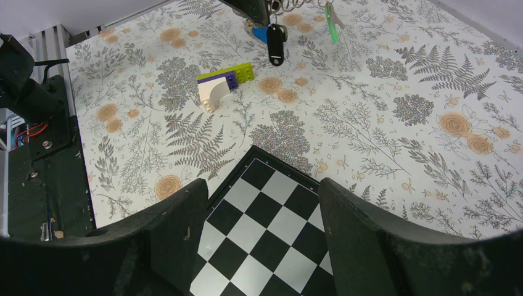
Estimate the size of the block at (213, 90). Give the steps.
Real span ~ 4.3 cm
Edges: (210, 80), (218, 104)
Span in pixels = sqrt((218 - 210)**2 + (104 - 80)**2) = 25 px
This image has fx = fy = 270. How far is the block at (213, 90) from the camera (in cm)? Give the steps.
Depth = focal length * real span / span in pixels = 270 * 4.3 / 25 = 46.4 cm
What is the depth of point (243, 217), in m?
0.34
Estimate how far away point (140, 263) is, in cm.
7.1
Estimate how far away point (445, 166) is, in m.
0.35
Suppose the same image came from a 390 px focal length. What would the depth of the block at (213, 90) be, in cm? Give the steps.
Depth = focal length * real span / span in pixels = 390 * 4.3 / 25 = 67.1 cm
